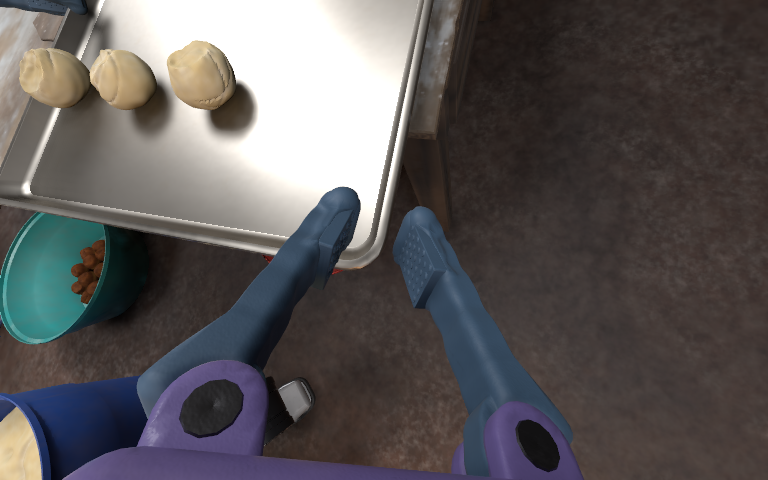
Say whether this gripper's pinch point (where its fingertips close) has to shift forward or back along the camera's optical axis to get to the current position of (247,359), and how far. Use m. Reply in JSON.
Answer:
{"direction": "back", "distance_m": 0.075}

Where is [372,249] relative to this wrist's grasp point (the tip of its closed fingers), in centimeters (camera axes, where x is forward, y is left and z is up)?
(3.0, 0.4, -1.3)

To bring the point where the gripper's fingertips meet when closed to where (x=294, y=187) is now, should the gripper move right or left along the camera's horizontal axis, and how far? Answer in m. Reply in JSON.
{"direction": "left", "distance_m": 0.062}

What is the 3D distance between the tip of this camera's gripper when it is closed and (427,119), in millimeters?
99

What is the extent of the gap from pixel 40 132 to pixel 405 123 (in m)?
0.38

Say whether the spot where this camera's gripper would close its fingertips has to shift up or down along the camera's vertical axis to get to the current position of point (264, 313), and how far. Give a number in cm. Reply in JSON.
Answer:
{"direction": "down", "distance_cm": 2.5}

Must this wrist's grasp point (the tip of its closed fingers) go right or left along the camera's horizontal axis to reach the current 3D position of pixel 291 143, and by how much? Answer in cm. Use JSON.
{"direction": "left", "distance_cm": 6.6}

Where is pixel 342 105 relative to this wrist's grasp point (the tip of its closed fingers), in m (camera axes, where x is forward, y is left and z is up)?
(0.075, 0.027, 0.092)

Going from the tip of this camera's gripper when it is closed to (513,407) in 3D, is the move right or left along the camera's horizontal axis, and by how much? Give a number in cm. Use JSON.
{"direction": "right", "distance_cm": 3.3}

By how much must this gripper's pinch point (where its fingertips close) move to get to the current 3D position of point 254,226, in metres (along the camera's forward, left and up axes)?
(0.073, 0.091, 0.002)

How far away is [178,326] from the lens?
1072 mm

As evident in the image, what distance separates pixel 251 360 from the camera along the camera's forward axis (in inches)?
2.44

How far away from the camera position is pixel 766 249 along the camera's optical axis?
2.290 ft

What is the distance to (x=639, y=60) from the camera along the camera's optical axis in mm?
857

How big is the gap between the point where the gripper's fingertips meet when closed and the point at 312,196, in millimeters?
84

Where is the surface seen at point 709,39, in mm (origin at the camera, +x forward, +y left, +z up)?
(822, -934, 575)

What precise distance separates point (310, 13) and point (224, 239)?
0.20m

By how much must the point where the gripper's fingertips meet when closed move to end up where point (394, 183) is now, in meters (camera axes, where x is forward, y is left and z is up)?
(0.035, -0.009, 0.026)

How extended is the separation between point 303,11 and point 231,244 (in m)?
0.20

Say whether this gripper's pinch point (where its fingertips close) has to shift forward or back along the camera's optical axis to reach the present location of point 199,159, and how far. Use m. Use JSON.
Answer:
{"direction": "forward", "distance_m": 0.099}
